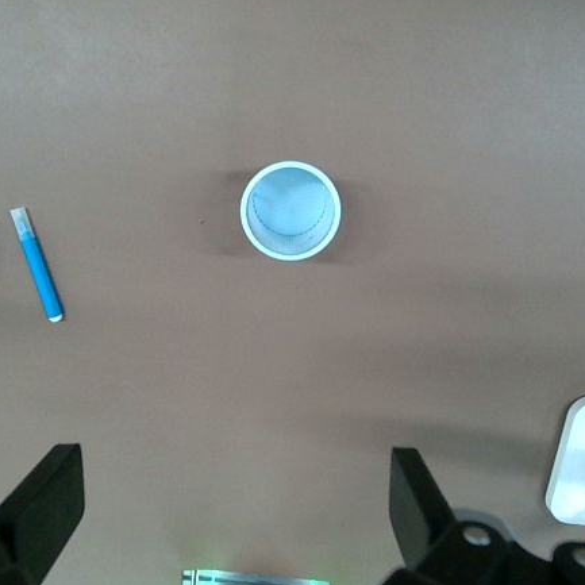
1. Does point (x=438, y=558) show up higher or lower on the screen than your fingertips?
Lower.
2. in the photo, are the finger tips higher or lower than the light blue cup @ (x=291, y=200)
Lower.
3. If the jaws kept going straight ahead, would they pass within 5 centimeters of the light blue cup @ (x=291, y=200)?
Nope.
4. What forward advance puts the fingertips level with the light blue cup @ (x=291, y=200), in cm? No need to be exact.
41 centimeters.
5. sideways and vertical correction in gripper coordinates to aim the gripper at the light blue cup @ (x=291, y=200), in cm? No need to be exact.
Right by 3 centimeters and up by 9 centimeters.
